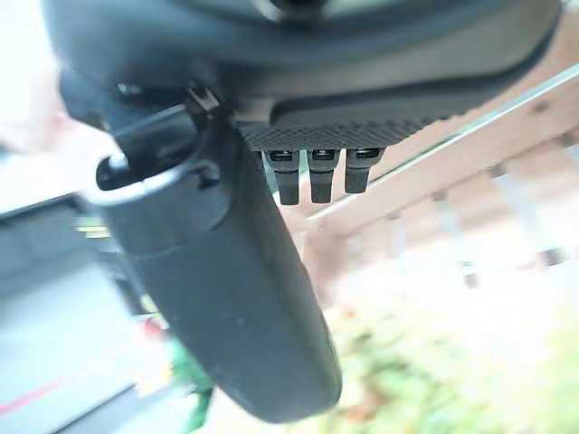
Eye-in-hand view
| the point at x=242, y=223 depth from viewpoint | 6 centimetres |
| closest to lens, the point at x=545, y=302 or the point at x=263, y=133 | The point at x=263, y=133 |
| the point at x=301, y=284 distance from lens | 8 centimetres |
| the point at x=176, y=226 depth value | 6 centimetres |
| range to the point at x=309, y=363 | 8 centimetres |
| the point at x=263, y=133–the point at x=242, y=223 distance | 3 centimetres |
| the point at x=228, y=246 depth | 6 centimetres |
